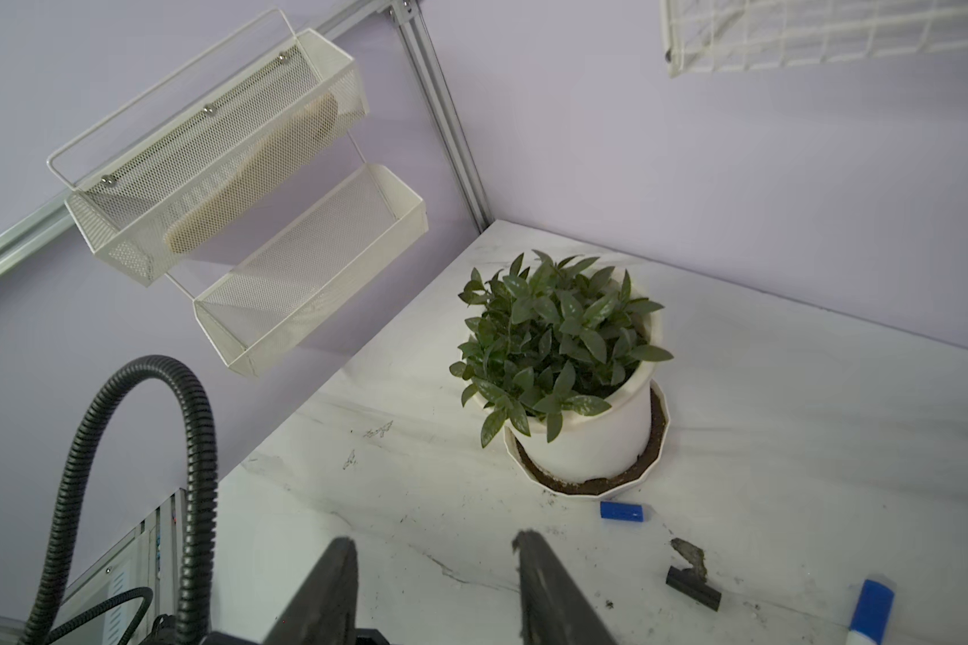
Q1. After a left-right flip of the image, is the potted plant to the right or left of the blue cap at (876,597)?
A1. right

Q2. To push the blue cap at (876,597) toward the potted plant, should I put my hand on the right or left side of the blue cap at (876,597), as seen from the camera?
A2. right

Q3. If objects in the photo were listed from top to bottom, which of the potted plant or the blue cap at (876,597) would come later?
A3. the blue cap

